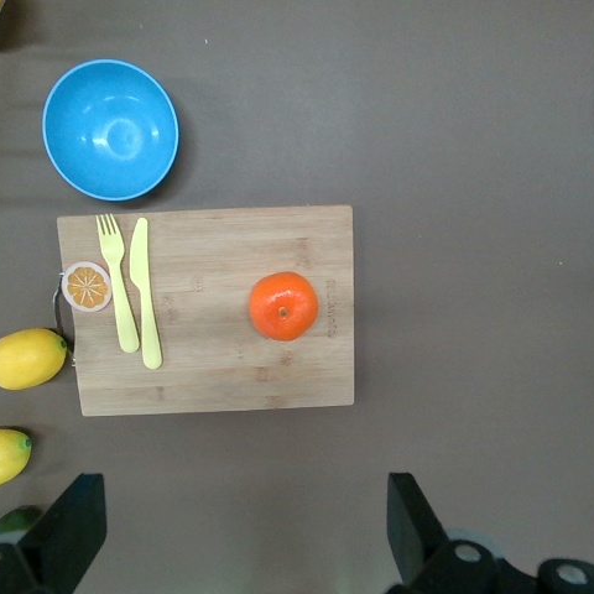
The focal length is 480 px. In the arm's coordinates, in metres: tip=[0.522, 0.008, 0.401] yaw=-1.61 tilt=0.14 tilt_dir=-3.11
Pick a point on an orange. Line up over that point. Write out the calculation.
Orange: pixel (282, 300)
Going straight down, the gripper lands at: (264, 285)
Offset right in the picture ≈ 0.019 m
Offset up in the picture ≈ -0.012 m
Picture right, in the arm's axes = (cos(yaw), sin(yaw)) = (cos(-1.61), sin(-1.61)) = (-0.039, -0.999)
Picture up, in the arm's axes = (-sin(yaw), cos(yaw)) = (0.999, -0.039)
Move = offset right * picture right + offset up * picture up = 0.019 * (-0.039, -0.999) + (-0.012) * (0.999, -0.039) = (-0.013, -0.019) m
Target = tip + move = (0.522, 0.008) + (-0.013, -0.019) = (0.509, -0.011) m
Length of the move = sqrt((-0.013)^2 + (-0.019)^2) = 0.023 m
Lined up before moving (within 0.02 m)? 0.023 >= 0.02, so no
